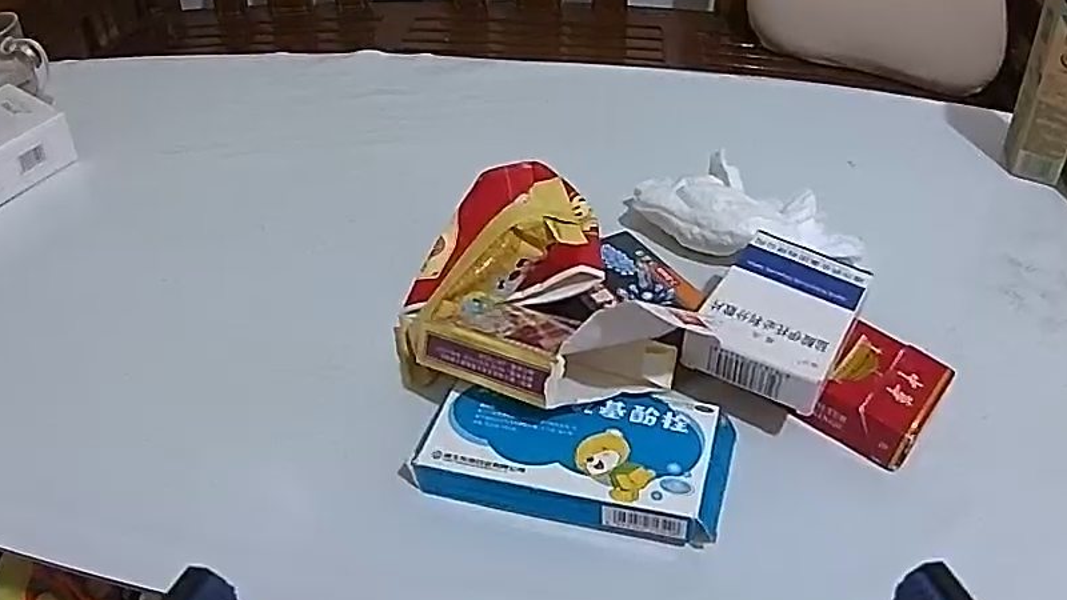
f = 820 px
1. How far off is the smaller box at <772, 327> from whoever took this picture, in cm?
33.4 cm.
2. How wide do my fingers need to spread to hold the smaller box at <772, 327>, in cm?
6.0 cm.
